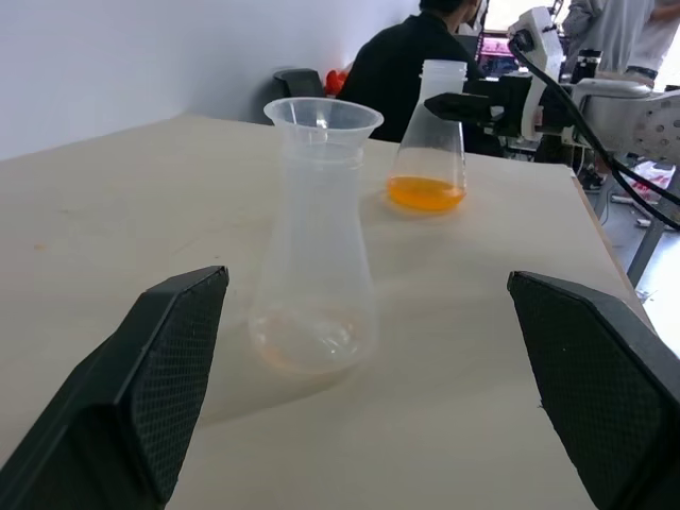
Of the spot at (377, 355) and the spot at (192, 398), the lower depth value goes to the spot at (192, 398).
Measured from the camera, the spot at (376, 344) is 10.5 inches away.
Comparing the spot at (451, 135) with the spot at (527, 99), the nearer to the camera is the spot at (527, 99).
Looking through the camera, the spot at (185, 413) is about 2.9 inches away.
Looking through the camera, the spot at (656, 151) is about 13.0 inches away.
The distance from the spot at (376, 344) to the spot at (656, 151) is 10.8 inches.
